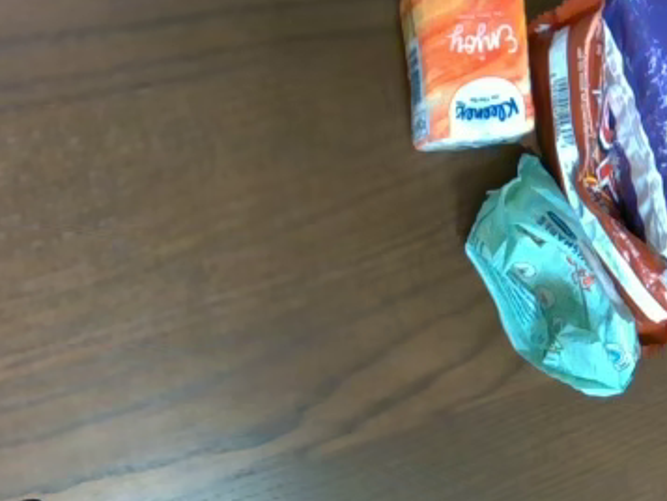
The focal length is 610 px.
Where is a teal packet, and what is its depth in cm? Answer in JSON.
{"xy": [565, 313], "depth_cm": 28.0}
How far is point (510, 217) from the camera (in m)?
0.27
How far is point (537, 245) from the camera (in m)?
0.27
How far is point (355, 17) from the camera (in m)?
0.29
